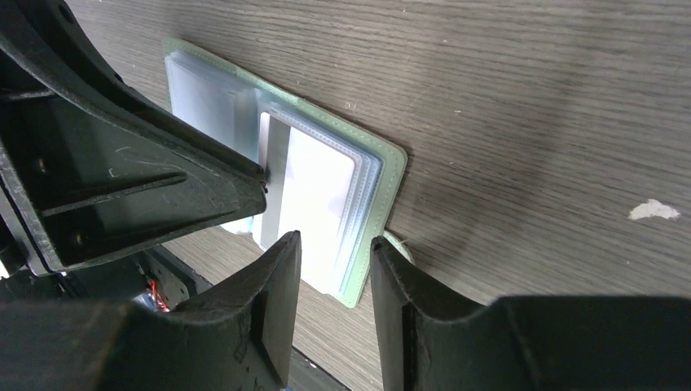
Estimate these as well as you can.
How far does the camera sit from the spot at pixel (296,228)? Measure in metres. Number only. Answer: 0.185
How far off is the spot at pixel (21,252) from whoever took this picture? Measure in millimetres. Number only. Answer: 124
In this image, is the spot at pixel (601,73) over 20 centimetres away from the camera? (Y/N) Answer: N
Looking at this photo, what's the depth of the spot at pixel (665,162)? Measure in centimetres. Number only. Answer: 9.4
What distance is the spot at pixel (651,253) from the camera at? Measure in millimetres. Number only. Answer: 104
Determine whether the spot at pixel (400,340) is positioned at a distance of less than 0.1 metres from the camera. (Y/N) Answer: Y
